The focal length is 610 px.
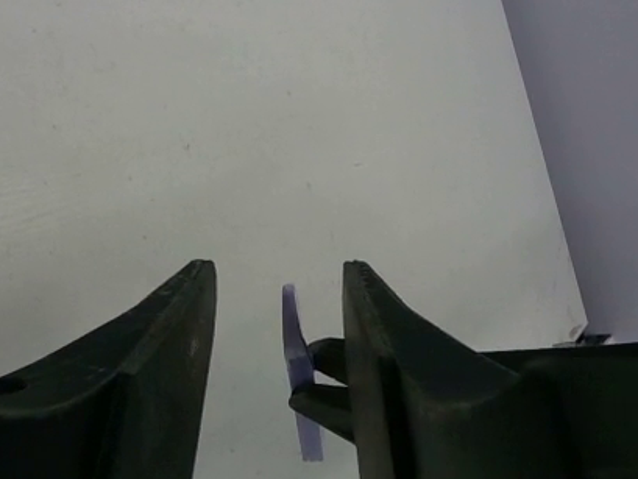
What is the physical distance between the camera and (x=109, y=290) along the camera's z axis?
0.288 m

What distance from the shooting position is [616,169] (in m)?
0.762

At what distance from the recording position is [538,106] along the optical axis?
2.612 ft

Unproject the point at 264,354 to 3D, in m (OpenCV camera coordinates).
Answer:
(-0.032, 0.067, 0.358)

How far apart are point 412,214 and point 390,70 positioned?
0.125 meters

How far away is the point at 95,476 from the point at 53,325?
0.729ft

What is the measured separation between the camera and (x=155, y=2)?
0.332m

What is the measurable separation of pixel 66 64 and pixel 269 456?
0.236 m

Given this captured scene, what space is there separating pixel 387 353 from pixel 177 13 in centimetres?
30.8

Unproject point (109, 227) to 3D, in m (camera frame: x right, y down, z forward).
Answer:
(-0.102, -0.006, 0.293)

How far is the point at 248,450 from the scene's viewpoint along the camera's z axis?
1.113 ft

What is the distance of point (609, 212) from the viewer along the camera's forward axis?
2.559ft

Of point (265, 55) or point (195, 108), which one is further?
point (265, 55)

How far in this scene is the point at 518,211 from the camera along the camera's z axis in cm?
68.0

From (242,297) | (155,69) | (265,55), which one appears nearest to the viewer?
(155,69)

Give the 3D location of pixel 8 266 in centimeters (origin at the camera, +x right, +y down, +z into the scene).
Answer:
(-13.1, 1.1, 25.3)

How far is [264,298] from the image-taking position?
36.5 cm

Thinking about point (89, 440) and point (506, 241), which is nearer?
point (89, 440)

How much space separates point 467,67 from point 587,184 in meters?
0.265

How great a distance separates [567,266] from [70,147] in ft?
2.148

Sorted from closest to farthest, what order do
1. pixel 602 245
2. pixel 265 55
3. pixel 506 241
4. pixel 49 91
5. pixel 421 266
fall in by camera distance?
pixel 49 91 → pixel 265 55 → pixel 421 266 → pixel 506 241 → pixel 602 245

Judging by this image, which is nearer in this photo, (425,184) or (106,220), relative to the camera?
(106,220)

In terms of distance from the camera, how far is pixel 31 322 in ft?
0.845
